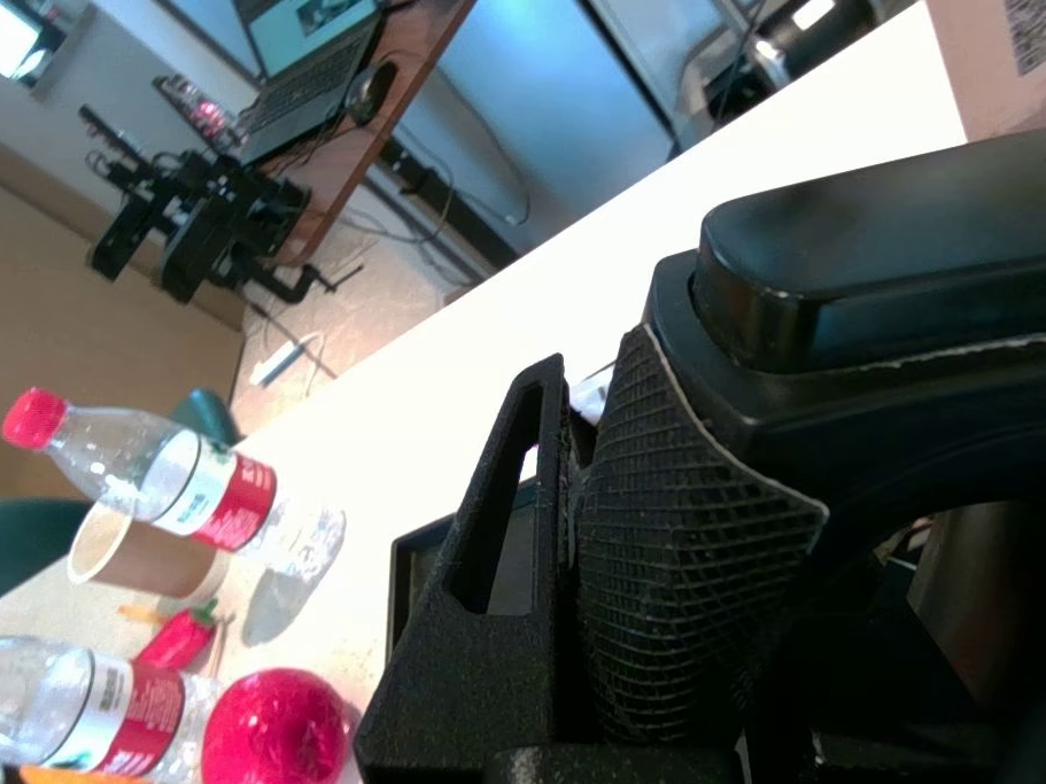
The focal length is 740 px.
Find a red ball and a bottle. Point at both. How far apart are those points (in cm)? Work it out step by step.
Red ball: at (274, 750), depth ~ 39.1 cm
Bottle: at (24, 701), depth ~ 39.1 cm
Gap in the image plane ~ 13.6 cm
Depth gap = 39.1 - 39.1 = 0.0 cm
Straight-line distance = sqrt(gap in the image plane**2 + depth gap**2) = sqrt(13.6**2 + 0.0**2) = 13.6 cm
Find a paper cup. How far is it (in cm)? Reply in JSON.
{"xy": [126, 554], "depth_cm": 54.3}
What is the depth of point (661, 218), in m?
0.484
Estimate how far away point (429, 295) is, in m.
2.293
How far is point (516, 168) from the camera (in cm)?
185.9
